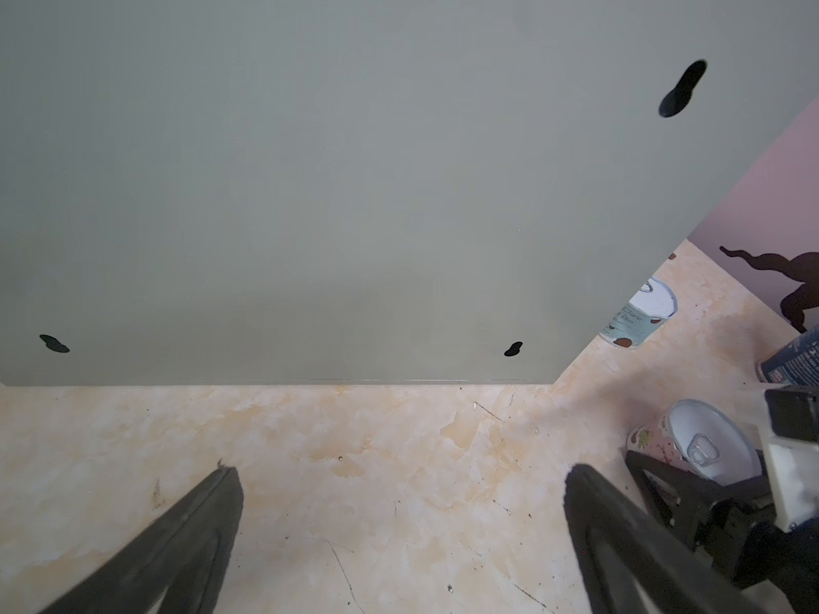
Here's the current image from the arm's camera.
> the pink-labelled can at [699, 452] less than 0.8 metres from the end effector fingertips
yes
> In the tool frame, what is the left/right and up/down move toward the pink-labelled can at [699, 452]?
right 0.257 metres, then down 0.157 metres
